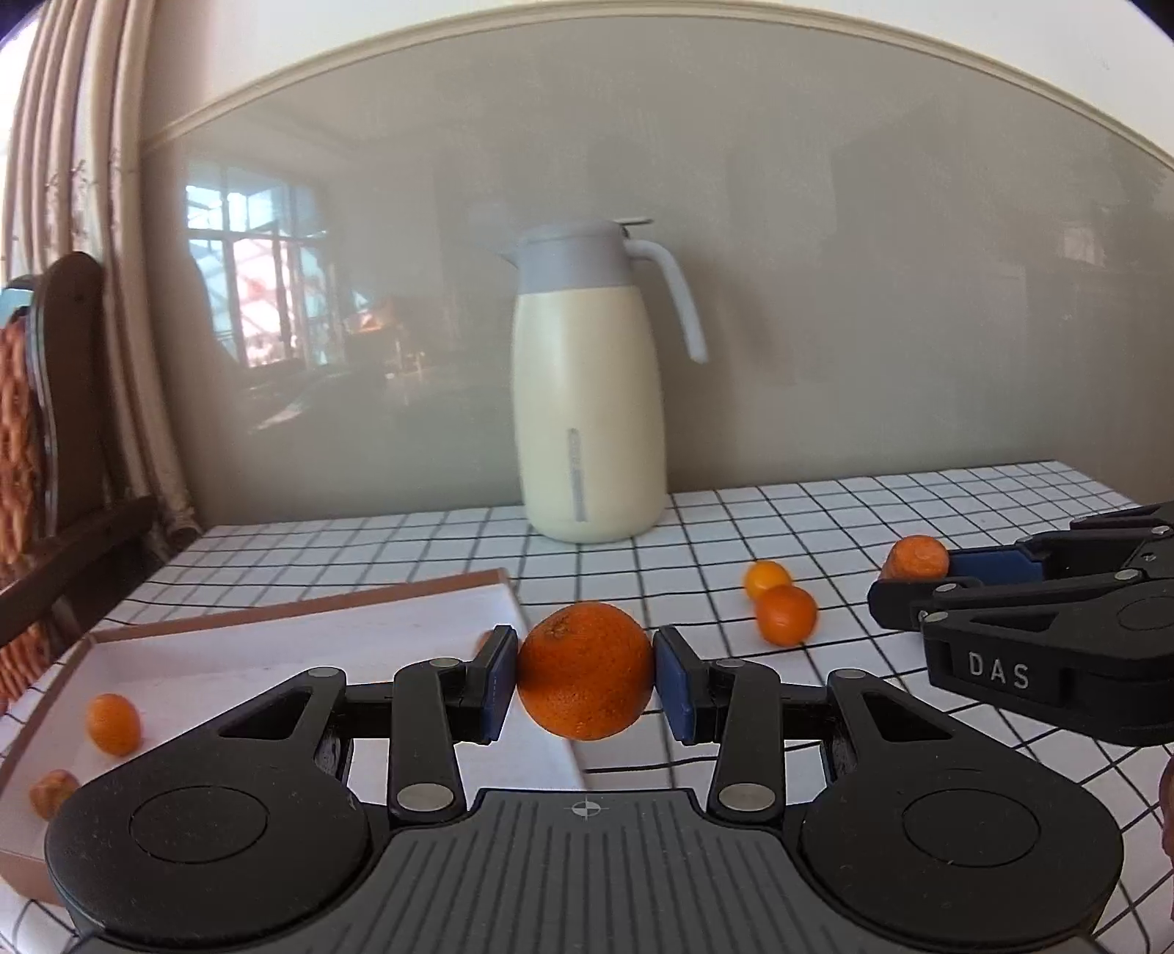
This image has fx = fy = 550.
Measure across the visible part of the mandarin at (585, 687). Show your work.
Actual size ≈ 3.6 cm
Endpoints: (585, 602), (585, 740)
Size in pixels = 740 − 602 = 138 px
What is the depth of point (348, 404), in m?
0.59
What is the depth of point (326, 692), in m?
0.09
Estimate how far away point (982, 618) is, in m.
0.11
